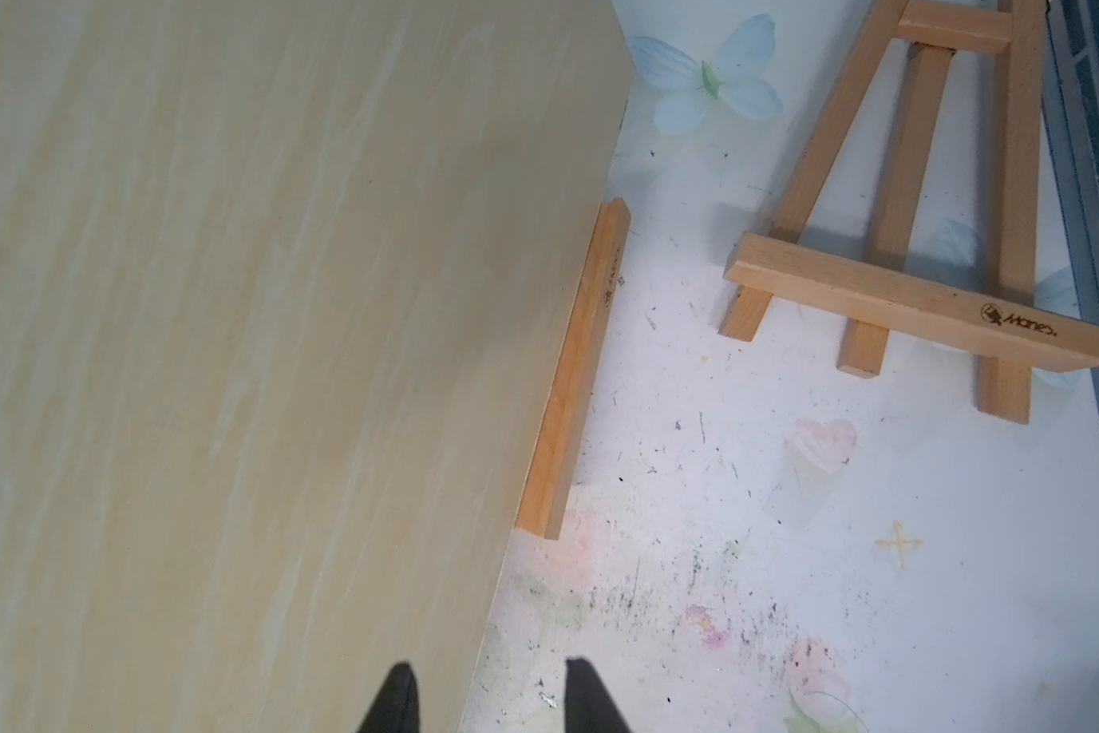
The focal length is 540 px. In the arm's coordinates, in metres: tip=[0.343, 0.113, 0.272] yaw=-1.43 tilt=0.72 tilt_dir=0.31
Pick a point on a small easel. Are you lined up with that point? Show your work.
Small easel: at (1021, 338)
Going straight down, the gripper lands at: (539, 566)
Gap right in the image ~ 0.269 m
Gap up in the image ~ 0.119 m
Image right, in the arm's axes = (cos(yaw), sin(yaw)) = (cos(-1.43), sin(-1.43)) = (0.140, -0.990)
Image up, in the arm's axes = (-sin(yaw), cos(yaw)) = (0.990, 0.140)
Move = gap right * image right + gap up * image up = 0.269 * (0.140, -0.990) + 0.119 * (0.990, 0.140) = (0.155, -0.250) m
New position = tip + move = (0.343, 0.113) + (0.155, -0.250) = (0.498, -0.137) m
Distance to move = sqrt(0.155**2 + (-0.250)**2) = 0.294 m
Lined up (within 0.02 m)? 0.294 >= 0.02, so no
